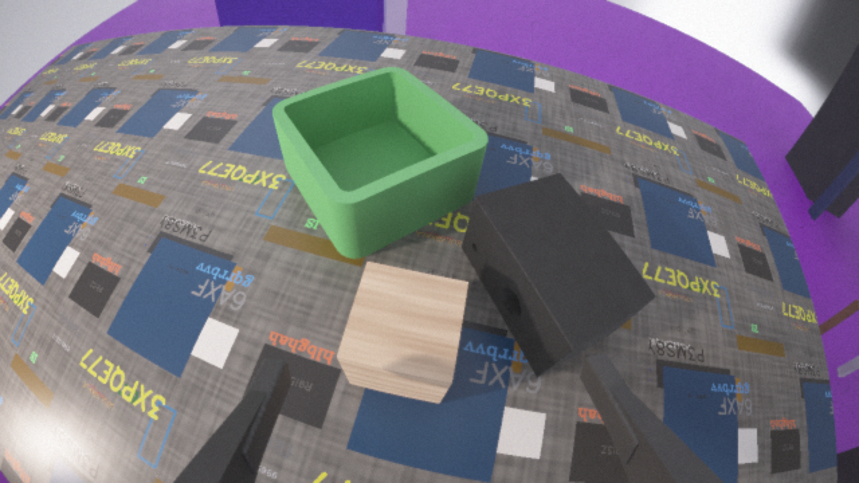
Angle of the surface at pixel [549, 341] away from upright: 0°
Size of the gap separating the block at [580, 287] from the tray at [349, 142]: 2.5cm
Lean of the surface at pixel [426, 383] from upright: 1°
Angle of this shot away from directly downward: 36°
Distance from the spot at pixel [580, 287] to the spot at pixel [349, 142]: 19.1cm
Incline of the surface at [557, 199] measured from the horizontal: 0°
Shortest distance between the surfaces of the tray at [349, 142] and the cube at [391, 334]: 3.1cm
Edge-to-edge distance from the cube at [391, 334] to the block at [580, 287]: 2.6cm
